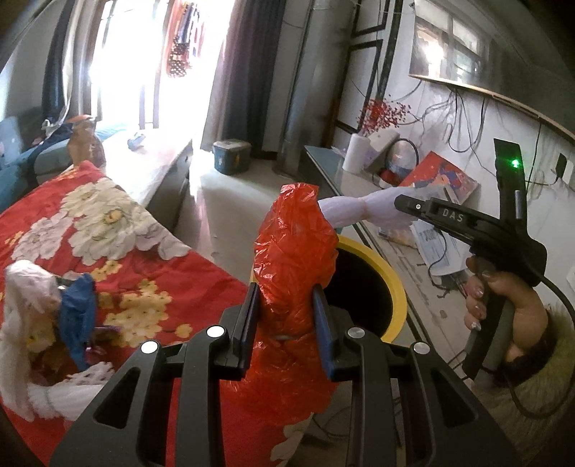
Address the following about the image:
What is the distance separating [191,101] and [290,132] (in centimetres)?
145.2

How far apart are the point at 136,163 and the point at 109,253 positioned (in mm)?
823

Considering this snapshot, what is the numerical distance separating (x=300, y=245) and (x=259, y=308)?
0.128 ft

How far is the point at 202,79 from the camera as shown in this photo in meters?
2.110

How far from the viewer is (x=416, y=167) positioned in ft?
2.725

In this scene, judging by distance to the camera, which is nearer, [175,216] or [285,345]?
[285,345]

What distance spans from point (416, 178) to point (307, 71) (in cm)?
126.3

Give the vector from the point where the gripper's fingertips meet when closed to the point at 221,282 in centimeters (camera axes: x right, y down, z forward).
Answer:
(-7.3, 1.8, 10.8)

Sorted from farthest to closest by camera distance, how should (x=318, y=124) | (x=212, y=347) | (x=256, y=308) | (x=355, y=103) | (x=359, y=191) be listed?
(x=318, y=124)
(x=355, y=103)
(x=359, y=191)
(x=256, y=308)
(x=212, y=347)

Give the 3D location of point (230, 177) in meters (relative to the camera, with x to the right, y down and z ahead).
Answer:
(-0.466, -0.486, 1.765)

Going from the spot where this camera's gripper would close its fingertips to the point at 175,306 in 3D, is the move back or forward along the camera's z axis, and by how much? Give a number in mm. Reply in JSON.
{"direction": "forward", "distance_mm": 71}

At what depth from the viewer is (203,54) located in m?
1.881

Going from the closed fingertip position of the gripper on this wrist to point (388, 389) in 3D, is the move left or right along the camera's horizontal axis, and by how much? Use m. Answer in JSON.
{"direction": "right", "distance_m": 0.029}

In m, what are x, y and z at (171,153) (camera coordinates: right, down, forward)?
(-0.582, -0.419, 0.958)

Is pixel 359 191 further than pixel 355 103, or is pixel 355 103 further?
pixel 355 103

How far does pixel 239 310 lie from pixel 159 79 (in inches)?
103.12

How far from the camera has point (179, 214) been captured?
1260 millimetres

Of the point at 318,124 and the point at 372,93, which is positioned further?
the point at 318,124

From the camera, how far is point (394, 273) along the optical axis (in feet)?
1.267

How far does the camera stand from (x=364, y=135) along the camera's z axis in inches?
38.67

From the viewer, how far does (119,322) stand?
0.548ft

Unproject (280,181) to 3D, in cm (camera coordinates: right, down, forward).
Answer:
(-4.3, -45.5, 183.4)

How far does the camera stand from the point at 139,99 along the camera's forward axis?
5.318 ft

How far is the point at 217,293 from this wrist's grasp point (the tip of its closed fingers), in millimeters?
124

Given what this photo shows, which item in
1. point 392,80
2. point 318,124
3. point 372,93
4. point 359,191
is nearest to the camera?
point 359,191

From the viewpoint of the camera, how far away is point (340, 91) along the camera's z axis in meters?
1.583

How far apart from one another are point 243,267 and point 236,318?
985mm
